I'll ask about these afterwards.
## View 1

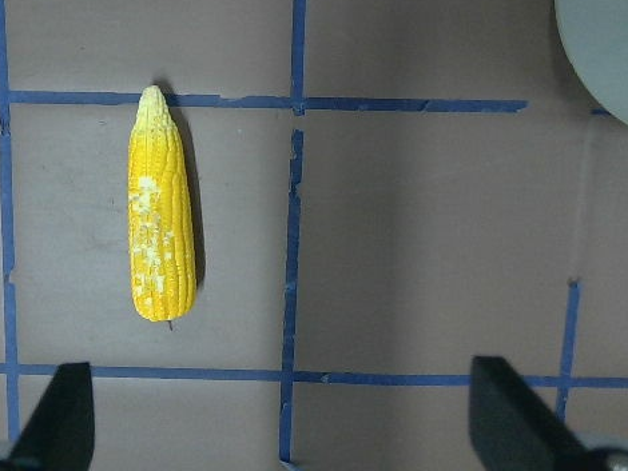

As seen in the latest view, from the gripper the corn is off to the left.
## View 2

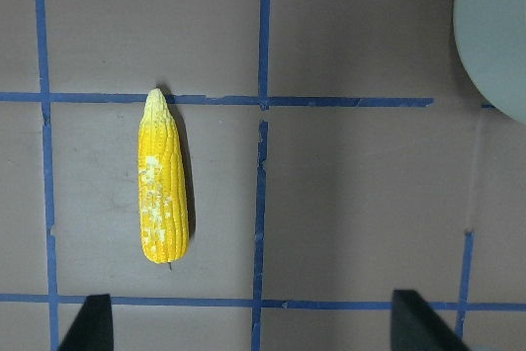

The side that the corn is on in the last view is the left.
